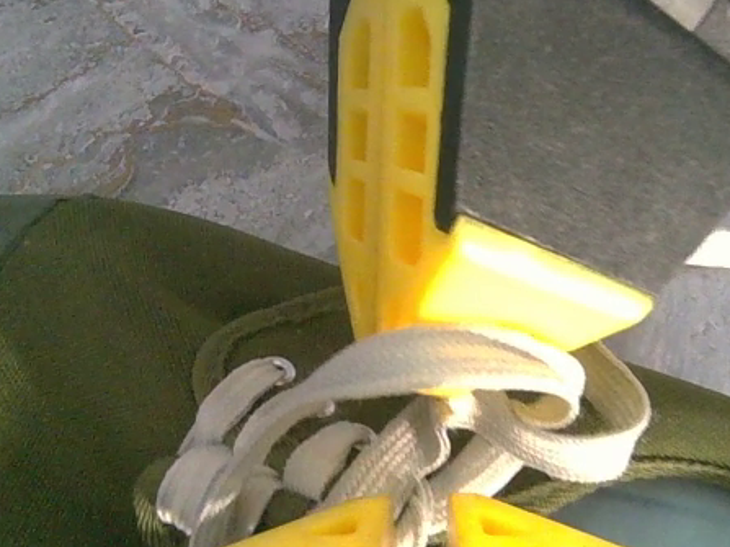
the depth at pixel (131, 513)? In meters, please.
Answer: 0.129 metres
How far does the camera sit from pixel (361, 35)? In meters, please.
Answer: 0.102 metres
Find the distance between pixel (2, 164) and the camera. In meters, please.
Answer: 0.216 metres
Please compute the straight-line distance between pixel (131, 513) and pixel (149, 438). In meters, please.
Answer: 0.015 metres
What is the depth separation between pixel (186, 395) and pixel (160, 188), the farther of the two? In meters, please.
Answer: 0.081 metres
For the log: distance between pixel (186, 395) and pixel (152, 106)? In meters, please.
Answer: 0.134 metres
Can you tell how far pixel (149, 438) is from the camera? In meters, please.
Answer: 0.130 metres
